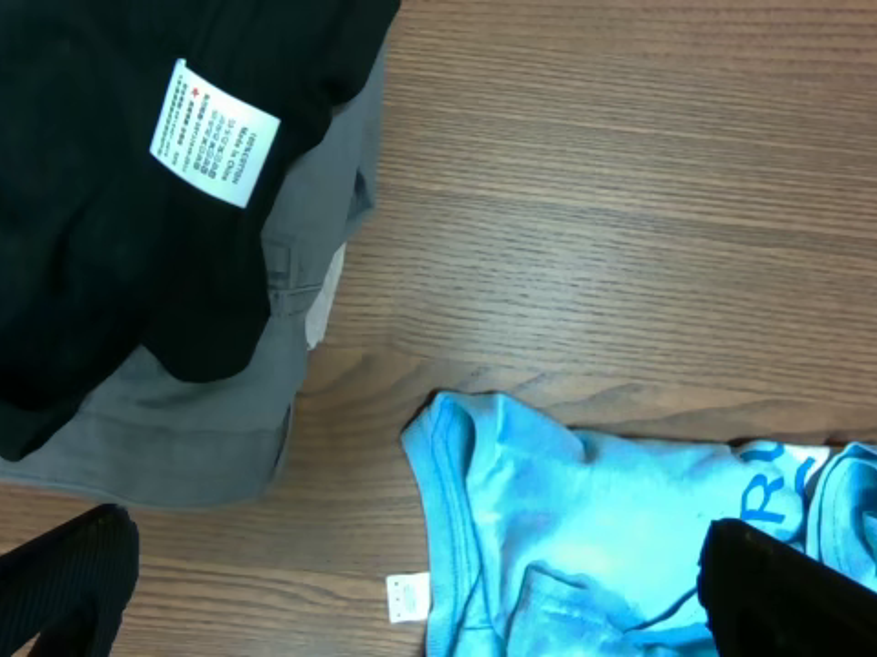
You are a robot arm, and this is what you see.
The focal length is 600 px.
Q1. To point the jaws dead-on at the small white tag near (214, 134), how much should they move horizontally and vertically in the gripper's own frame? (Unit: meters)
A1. Left 0.052 m, up 0.051 m.

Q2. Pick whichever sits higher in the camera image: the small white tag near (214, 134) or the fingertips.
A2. The small white tag near (214, 134).

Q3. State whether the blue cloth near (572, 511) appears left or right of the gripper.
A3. Right.

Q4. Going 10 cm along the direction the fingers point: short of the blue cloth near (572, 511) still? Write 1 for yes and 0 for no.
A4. 1

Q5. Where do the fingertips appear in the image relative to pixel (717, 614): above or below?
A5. Above.

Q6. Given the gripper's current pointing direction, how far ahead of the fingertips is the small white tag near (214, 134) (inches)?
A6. Approximately 3.4 in.

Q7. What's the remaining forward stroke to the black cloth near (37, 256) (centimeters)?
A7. Approximately 8.9 cm.

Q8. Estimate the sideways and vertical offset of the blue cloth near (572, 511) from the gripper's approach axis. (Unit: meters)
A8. Right 0.082 m, down 0.157 m.

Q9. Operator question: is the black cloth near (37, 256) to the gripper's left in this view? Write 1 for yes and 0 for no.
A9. 1

